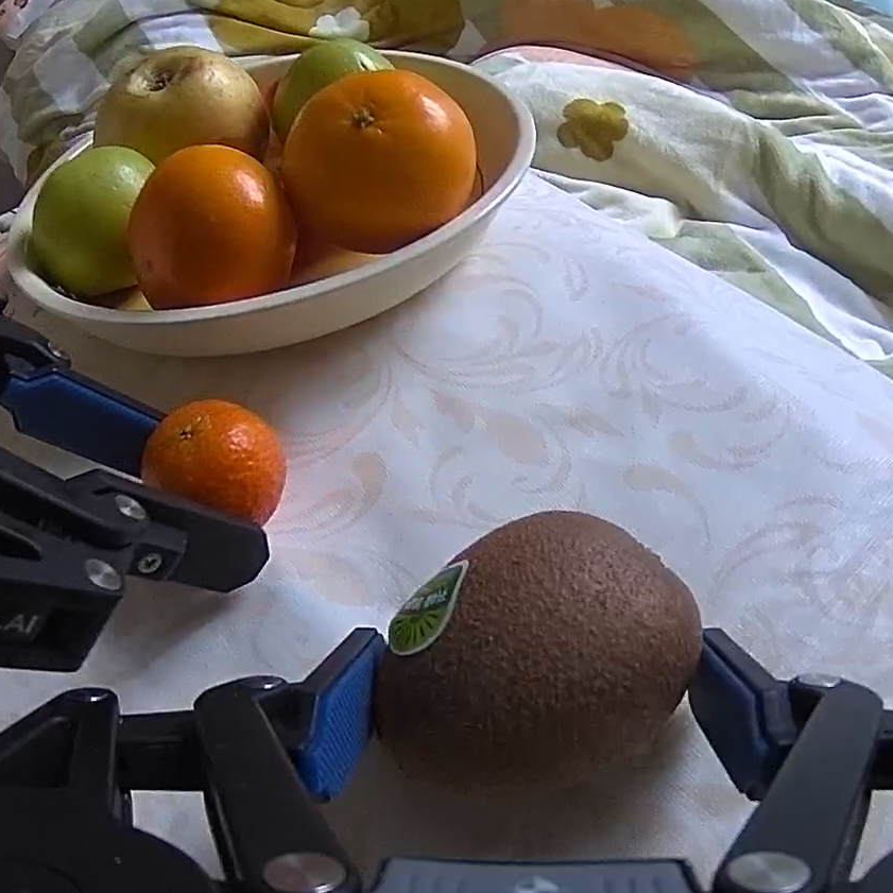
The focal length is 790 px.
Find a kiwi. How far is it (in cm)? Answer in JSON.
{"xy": [561, 658], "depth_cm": 11.4}
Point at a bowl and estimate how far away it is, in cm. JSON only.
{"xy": [324, 304], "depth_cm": 20.5}
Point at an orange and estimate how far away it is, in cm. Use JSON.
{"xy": [377, 160], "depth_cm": 20.0}
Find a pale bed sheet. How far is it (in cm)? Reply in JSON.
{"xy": [578, 366], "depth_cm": 22.8}
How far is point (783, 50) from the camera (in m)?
0.712
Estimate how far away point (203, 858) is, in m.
0.127
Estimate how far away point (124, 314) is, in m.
0.195
